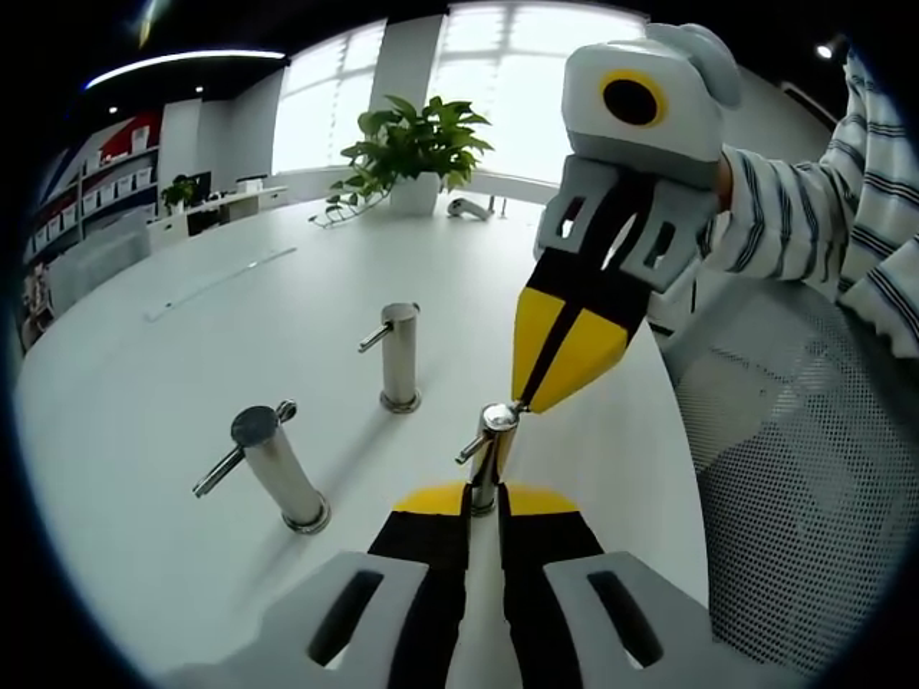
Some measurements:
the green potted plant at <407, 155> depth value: 0.62 m
